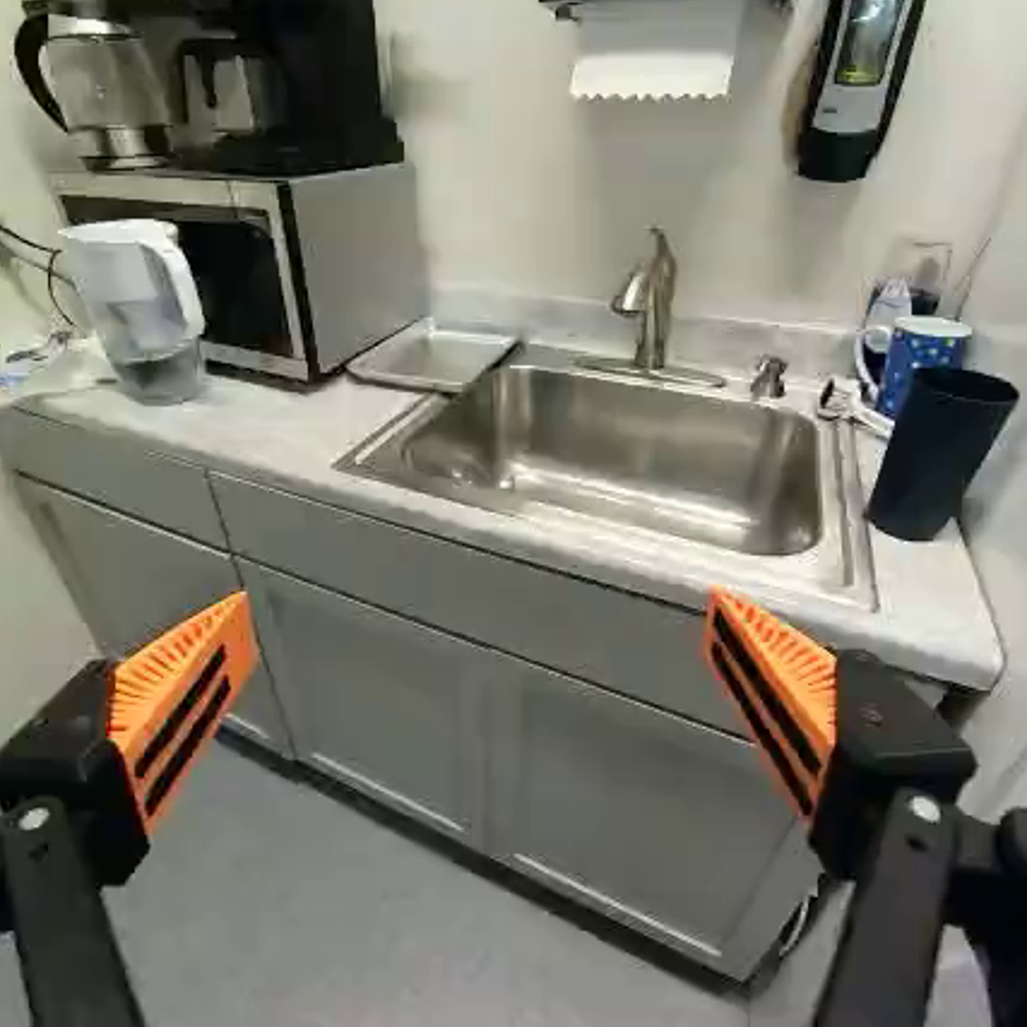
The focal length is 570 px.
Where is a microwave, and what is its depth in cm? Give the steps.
Position in the image: (304, 263)
Endpoints: (238, 180), (242, 367)
Span in the image = sqrt((242 - 238)**2 + (367 - 180)**2) = 187 px
Physical span ~ 27.8 cm
Depth = focal length * physical span / span in the image = 570 * 27.8 / 187 = 84.7 cm
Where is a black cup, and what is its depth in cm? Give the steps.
Position in the image: (951, 414)
Endpoints: (892, 535), (974, 372)
Span in the image = sqrt((974 - 892)**2 + (535 - 372)**2) = 182 px
Physical span ~ 17.8 cm
Depth = focal length * physical span / span in the image = 570 * 17.8 / 182 = 55.7 cm
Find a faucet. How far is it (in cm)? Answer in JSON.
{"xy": [770, 366], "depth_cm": 88.4}
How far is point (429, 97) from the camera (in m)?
0.983
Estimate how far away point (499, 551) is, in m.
0.645
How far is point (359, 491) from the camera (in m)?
0.695
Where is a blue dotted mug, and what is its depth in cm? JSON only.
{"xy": [919, 340], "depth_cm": 72.8}
